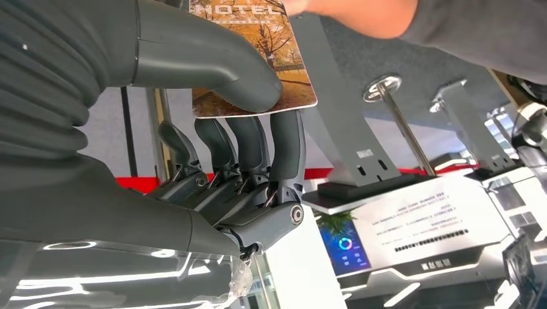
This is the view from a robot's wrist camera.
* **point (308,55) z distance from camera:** 51.6 in.
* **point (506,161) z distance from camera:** 117.3 in.
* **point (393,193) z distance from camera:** 38.9 in.
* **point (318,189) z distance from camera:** 47.5 in.
